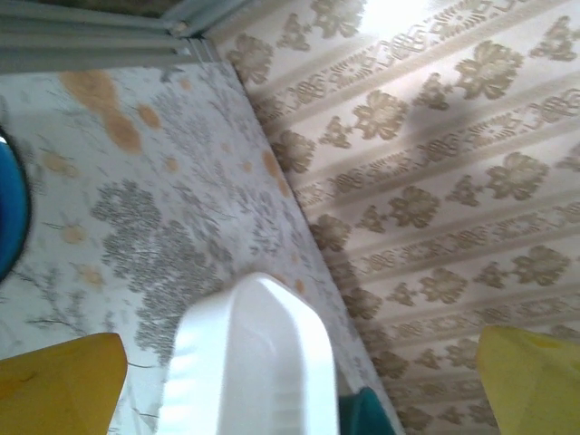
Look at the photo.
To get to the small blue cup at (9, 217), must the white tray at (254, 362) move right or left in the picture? left
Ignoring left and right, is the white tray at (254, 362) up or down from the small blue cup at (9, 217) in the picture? down
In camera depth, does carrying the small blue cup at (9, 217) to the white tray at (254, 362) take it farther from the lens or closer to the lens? farther
